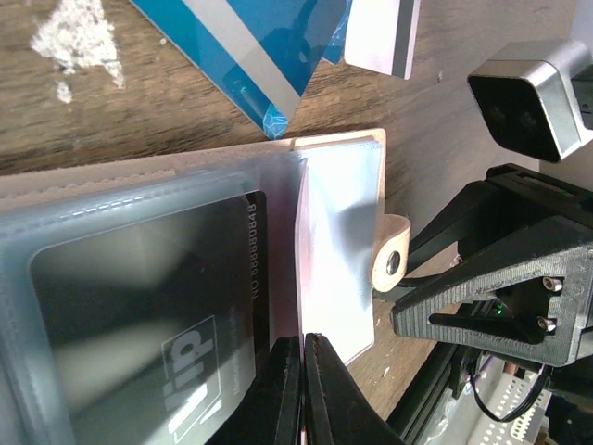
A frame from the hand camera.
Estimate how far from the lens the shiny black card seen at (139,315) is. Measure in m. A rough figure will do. about 0.08 m
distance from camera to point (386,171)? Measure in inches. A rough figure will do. about 7 in
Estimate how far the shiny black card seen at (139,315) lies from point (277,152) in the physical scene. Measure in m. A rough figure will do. about 0.06 m
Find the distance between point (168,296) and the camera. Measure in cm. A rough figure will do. about 8 cm
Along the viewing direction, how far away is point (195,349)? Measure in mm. about 93 mm
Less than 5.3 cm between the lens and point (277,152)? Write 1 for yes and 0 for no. 0
